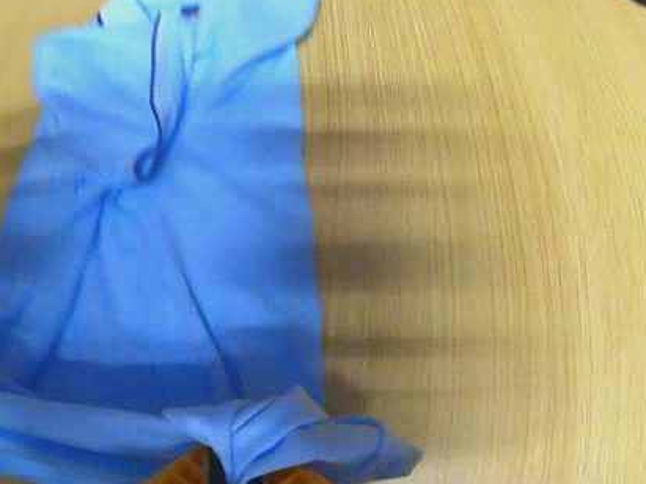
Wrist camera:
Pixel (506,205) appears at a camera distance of 0.279 metres.
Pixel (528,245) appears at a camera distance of 0.268 metres.
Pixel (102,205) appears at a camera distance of 0.283 metres.
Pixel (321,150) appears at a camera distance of 0.301 metres.
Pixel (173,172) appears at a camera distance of 0.292 metres.
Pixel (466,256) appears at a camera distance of 0.267 metres.
